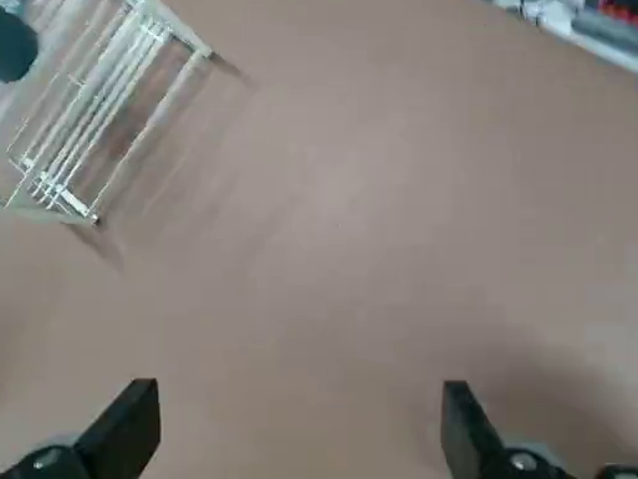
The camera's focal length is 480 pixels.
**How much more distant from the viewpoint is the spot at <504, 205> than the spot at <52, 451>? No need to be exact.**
about 19 inches

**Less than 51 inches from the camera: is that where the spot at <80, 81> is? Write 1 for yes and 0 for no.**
1

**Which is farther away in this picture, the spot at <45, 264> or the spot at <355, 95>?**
the spot at <45, 264>

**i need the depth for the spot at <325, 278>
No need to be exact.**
about 25 inches

